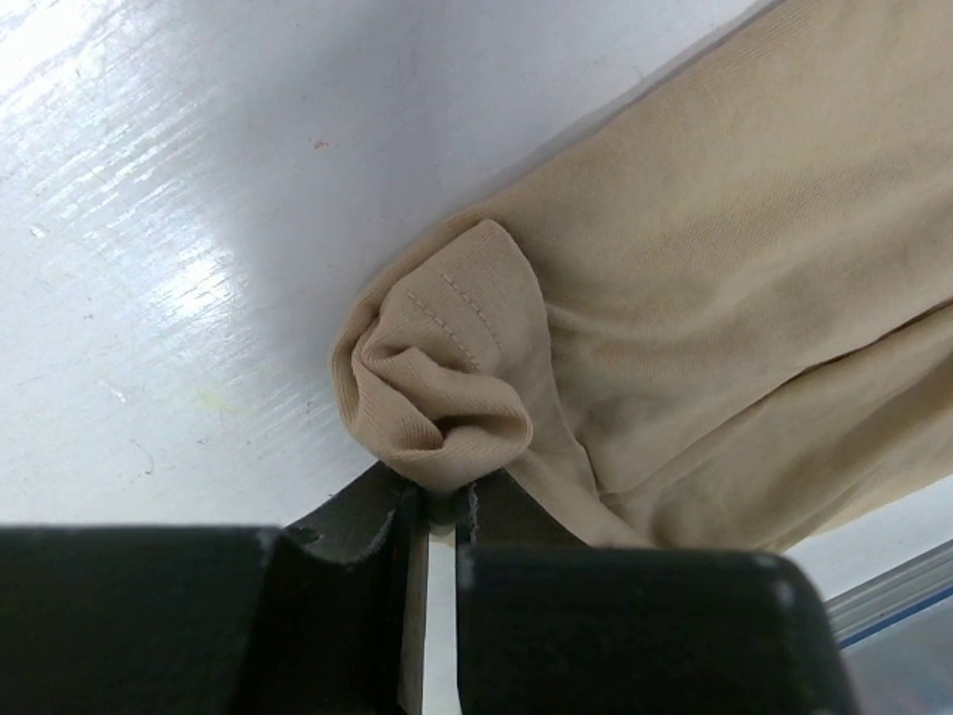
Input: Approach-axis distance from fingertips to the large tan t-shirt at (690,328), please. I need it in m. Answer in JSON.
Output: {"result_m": 0.019}
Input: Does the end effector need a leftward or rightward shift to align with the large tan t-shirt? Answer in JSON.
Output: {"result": "right"}
